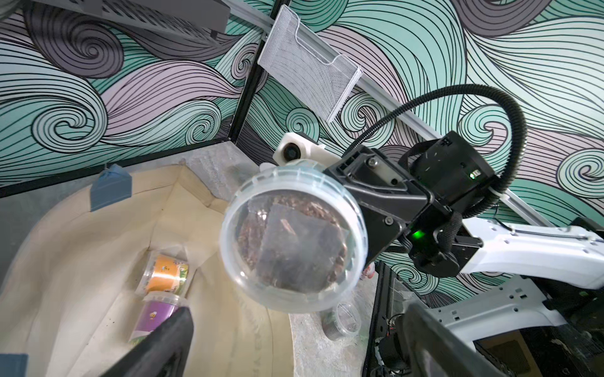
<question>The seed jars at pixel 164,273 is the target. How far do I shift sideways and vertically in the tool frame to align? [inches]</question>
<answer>left by 8.8in / down by 7.3in</answer>
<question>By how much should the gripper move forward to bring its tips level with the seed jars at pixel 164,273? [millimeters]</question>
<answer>195mm</answer>
